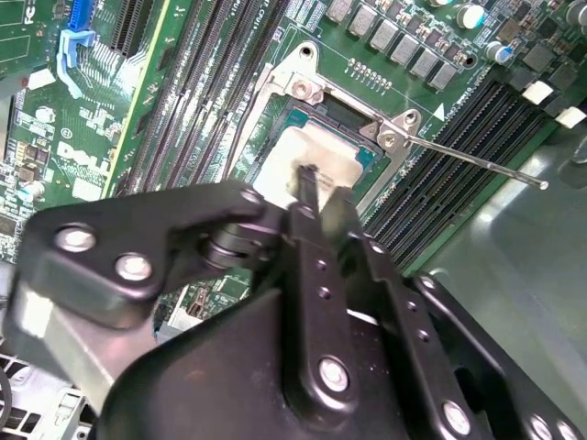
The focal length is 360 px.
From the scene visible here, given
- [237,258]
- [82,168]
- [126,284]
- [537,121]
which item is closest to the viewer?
[126,284]

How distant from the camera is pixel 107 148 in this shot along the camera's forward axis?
176 mm

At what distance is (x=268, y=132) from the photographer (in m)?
0.169

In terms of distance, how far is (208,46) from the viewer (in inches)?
5.88

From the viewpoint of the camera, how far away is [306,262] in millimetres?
91

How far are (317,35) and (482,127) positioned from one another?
0.085 meters

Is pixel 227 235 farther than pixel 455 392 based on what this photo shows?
Yes

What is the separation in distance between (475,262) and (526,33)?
0.343ft

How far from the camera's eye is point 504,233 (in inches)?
6.93

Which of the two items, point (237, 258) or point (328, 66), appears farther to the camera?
point (328, 66)

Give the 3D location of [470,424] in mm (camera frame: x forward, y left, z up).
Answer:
(68, -34, -39)

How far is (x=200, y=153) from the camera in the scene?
17.5 centimetres

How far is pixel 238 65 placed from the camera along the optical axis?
0.504 ft

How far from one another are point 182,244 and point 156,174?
9.8 cm

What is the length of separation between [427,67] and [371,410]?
0.133 m

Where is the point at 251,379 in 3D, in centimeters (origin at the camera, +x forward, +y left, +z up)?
(6.3, 0.7, -2.8)

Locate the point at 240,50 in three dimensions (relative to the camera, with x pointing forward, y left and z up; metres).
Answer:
(0.151, 0.021, 0.069)

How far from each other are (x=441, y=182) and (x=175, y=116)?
131 mm

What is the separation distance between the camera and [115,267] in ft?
0.218

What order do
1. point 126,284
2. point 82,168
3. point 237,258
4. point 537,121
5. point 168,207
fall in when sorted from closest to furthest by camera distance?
1. point 126,284
2. point 168,207
3. point 237,258
4. point 537,121
5. point 82,168

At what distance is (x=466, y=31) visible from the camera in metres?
0.147

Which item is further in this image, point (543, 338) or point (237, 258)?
point (543, 338)

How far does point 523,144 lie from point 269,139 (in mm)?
118
